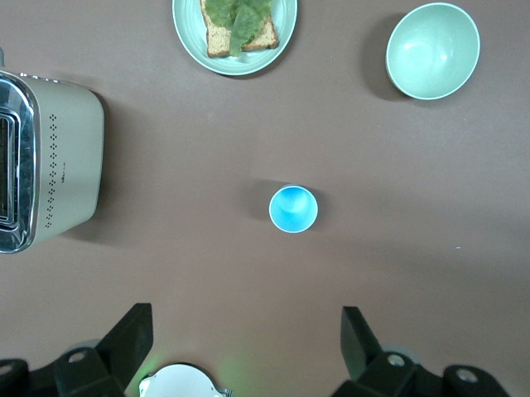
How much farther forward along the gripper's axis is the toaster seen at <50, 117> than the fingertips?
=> 28.4 cm
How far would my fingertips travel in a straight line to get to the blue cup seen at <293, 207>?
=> 43.2 cm
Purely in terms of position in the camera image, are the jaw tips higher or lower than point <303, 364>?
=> higher
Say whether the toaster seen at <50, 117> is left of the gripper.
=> yes
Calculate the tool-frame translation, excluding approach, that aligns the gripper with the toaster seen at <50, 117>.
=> left 28.6 cm, up 15.3 cm
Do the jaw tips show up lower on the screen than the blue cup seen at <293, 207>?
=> yes
